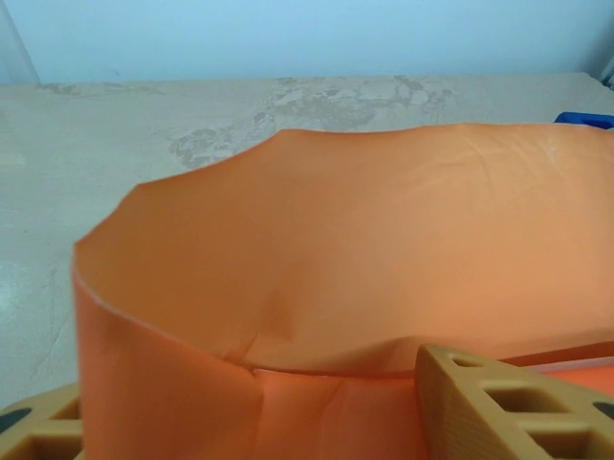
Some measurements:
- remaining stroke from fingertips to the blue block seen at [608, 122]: 31.1 cm.
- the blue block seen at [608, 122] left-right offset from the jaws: Right: 30.2 cm.
